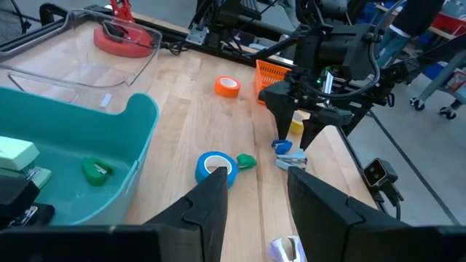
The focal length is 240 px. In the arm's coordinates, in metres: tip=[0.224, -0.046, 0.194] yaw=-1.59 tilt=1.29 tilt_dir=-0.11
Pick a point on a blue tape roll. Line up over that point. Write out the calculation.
Blue tape roll: at (214, 159)
Spot straight below the gripper: below the image
Offset right in the image ≈ 0.010 m
Offset up in the image ≈ 0.192 m
Image right, in the arm's axes = (cos(yaw), sin(yaw)) = (cos(-1.59), sin(-1.59)) = (-0.019, -1.000)
Image up, in the arm's axes = (-sin(yaw), cos(yaw)) = (1.000, -0.019)
Move = offset right · image right + offset up · image up = 0.010 · (-0.019, -1.000) + 0.192 · (1.000, -0.019) = (0.192, -0.014) m
New position = tip + move = (0.224, -0.046) + (0.192, -0.014) = (0.416, -0.060) m
Length of the move = √(0.192² + (-0.014)²) = 0.193 m
Lined up before the move (within 0.02 m)? 0.193 ≥ 0.02, so no
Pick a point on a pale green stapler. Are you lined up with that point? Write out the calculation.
Pale green stapler: at (18, 150)
Spot straight below the gripper: below the image
Offset right in the image ≈ -0.200 m
Offset up in the image ≈ 0.106 m
Image right, in the arm's axes = (cos(yaw), sin(yaw)) = (cos(-1.59), sin(-1.59)) = (-0.019, -1.000)
Image up, in the arm's axes = (-sin(yaw), cos(yaw)) = (1.000, -0.019)
Move = offset right · image right + offset up · image up = -0.200 · (-0.019, -1.000) + 0.106 · (1.000, -0.019) = (0.110, 0.198) m
New position = tip + move = (0.224, -0.046) + (0.110, 0.198) = (0.334, 0.152) m
Length of the move = √(0.110² + 0.198²) = 0.227 m
Lined up (within 0.02 m)? 0.227 ≥ 0.02, so no
